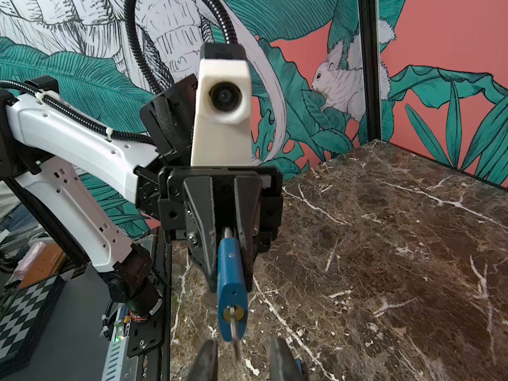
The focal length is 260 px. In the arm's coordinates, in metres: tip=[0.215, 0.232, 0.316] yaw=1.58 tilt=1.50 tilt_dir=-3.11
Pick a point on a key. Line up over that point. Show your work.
Key: at (235, 336)
Spot straight below the gripper: below the image
Error right in the image ≈ -0.009 m
Error up in the image ≈ 0.023 m
Image right, in the arm's axes = (cos(yaw), sin(yaw)) = (cos(1.58), sin(1.58)) = (-0.009, 1.000)
Image up, in the arm's axes = (-sin(yaw), cos(yaw)) = (-1.000, -0.009)
Move = error right · image right + error up · image up = -0.009 · (-0.009, 1.000) + 0.023 · (-1.000, -0.009) = (-0.023, -0.009) m
New position = tip + move = (0.215, 0.232) + (-0.023, -0.009) = (0.192, 0.223) m
Distance to move = √((-0.023)² + (-0.009)²) = 0.025 m
Lined up already (within 0.02 m)? 0.025 ≥ 0.02, so no
